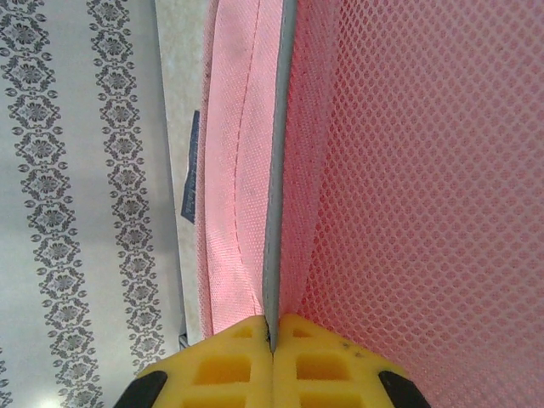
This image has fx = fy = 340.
Estimate how far from the lens the point at (151, 45) is. (Unit: m) A rough figure will do. -> 0.65
From the camera, how far is the point at (279, 355) (m)? A rough figure will do. -> 0.07
Has the point at (23, 132) got more than 0.28 meters of space between it and the camera? Answer yes or no. -> yes
At what distance from the camera does the point at (99, 287) appear (m)? A rough figure will do. -> 0.64
Say which is more distant from the camera: the point at (307, 330) or the point at (171, 216). -> point at (171, 216)
